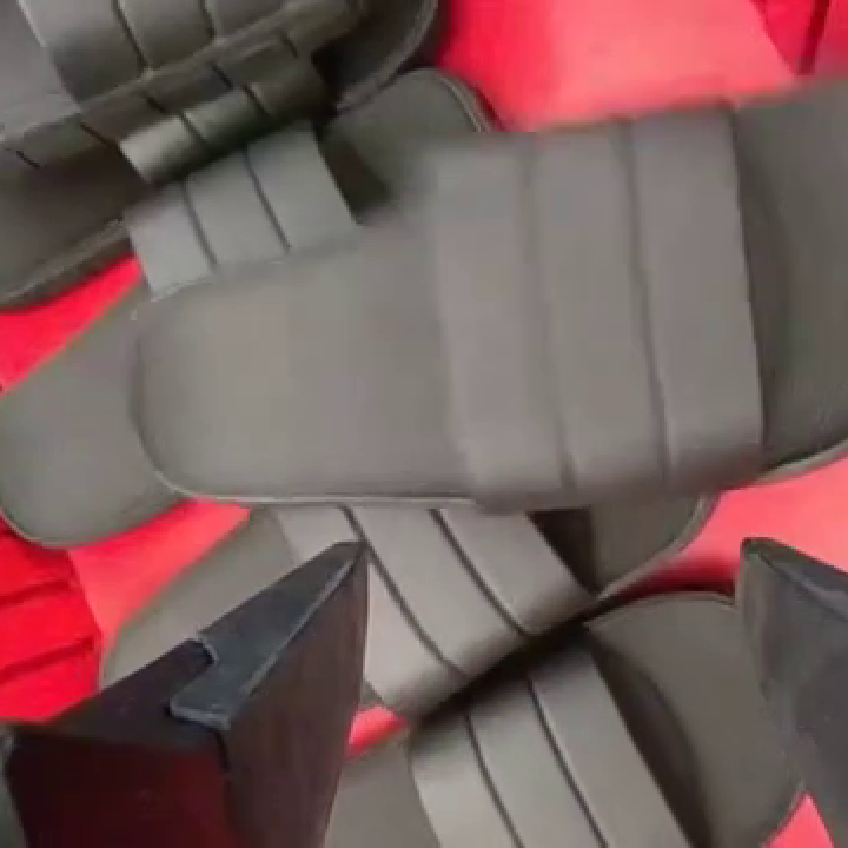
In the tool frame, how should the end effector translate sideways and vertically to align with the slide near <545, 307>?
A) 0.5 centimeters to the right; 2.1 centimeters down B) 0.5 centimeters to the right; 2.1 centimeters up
B

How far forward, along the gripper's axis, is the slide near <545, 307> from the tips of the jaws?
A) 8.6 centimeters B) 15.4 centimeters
A

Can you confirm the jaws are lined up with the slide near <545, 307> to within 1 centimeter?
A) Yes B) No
B

